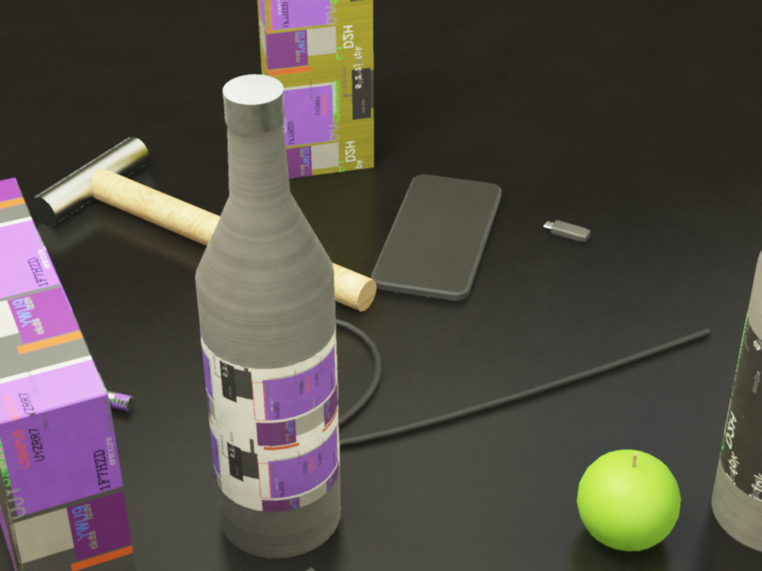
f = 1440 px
Which one's nearer, the bottle located at <269, 343> or the phone located at <437, 238>?
a. the bottle b. the phone
a

Which one is closer up, the hammer located at <158, 208> or the surface at <275, 162>?
a. the surface at <275, 162> b. the hammer located at <158, 208>
a

What's the camera's distance to the plug located at <568, 231>?
a. 112.9 centimetres b. 203.0 centimetres c. 365.0 centimetres
a

